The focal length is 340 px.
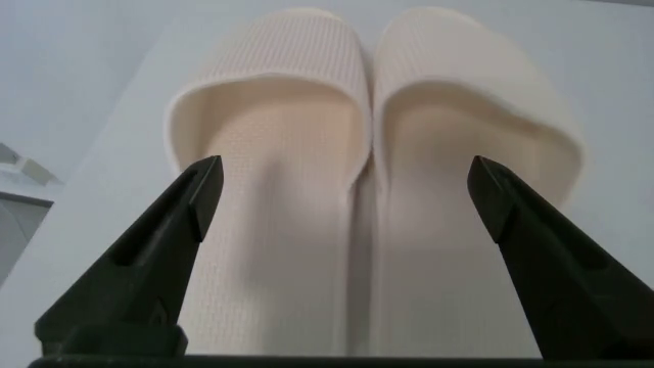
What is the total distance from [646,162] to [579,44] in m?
0.090

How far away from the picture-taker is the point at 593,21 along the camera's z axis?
0.729 feet

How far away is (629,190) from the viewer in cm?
15.8

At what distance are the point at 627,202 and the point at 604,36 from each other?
12.7cm

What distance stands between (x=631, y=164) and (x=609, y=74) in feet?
0.219

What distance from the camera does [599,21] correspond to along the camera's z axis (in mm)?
222

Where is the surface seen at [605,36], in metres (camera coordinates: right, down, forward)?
(0.182, -0.095, 0.216)

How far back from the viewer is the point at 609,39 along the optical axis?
0.214 metres

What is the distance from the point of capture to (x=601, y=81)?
7.68 inches

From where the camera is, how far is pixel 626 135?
6.90 inches

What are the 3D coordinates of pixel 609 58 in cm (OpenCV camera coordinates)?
(17.6, -7.6, 20.5)

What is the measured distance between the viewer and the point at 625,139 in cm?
17.4

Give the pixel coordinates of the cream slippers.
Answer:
(306,122)

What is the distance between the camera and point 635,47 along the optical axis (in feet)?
0.691
